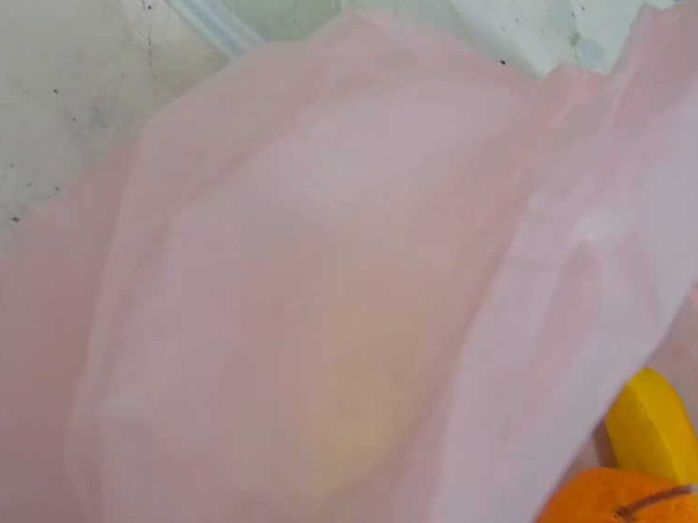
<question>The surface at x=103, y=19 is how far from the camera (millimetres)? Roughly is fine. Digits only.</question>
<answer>197</answer>
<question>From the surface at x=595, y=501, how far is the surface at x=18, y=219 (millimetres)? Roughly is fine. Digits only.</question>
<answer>205</answer>
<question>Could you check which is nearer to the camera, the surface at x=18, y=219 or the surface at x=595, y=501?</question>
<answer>surface at x=18, y=219</answer>
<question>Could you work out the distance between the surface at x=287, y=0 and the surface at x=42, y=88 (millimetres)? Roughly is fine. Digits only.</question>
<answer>115</answer>
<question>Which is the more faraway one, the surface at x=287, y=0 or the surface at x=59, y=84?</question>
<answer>surface at x=287, y=0</answer>
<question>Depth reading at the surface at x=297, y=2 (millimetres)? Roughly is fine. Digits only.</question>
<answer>259</answer>
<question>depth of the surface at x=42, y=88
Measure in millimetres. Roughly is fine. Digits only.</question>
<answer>175</answer>
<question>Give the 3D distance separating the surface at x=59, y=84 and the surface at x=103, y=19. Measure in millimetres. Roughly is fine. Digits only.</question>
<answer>31</answer>
